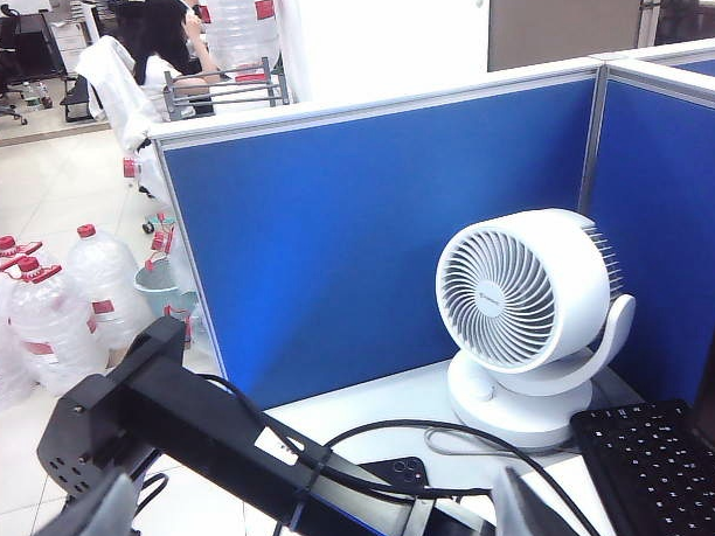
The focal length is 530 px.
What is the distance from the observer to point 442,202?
0.713m

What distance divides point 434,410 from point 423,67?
1.236 meters

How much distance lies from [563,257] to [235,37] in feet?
5.883

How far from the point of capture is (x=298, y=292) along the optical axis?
726 mm

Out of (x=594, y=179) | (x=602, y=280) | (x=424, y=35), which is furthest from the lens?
(x=424, y=35)

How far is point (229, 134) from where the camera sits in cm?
59.5

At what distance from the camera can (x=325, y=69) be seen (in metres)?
1.633

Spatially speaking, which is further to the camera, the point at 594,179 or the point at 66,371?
the point at 66,371

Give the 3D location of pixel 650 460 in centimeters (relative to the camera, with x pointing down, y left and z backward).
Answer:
(23.0, -34.9, -63.2)

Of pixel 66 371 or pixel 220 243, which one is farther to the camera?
pixel 66 371

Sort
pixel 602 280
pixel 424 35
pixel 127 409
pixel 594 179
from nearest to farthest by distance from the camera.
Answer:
pixel 127 409 → pixel 602 280 → pixel 594 179 → pixel 424 35

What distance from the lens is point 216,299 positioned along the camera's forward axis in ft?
2.286

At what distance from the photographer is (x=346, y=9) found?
1.557 meters

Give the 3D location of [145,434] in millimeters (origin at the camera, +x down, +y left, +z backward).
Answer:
(120, 153, -386)

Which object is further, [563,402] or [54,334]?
[54,334]

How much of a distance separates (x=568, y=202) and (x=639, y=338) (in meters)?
0.217

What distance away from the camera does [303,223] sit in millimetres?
673

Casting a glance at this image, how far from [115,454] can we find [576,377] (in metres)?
0.548

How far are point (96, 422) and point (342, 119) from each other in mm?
411

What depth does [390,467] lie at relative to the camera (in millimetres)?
730

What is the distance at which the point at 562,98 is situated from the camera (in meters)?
0.681

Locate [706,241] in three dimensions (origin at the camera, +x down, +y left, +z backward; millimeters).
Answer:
(-31, -396, -601)

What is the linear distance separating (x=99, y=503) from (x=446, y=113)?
62.7cm
